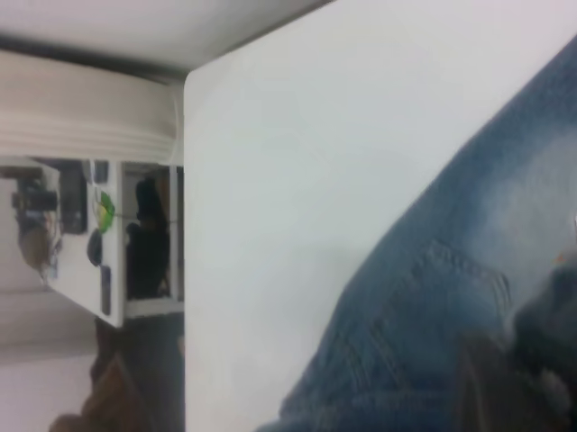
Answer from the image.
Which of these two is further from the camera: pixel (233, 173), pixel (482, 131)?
Pixel (233, 173)

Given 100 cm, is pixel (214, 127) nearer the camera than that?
Yes

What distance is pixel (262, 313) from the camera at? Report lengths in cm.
66.8 cm

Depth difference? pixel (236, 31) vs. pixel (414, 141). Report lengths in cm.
31.4 cm

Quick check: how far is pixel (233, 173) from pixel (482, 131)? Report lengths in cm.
38.6 cm

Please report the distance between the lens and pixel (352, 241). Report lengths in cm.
53.0 cm

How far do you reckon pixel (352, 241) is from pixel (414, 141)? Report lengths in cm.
11.7 cm

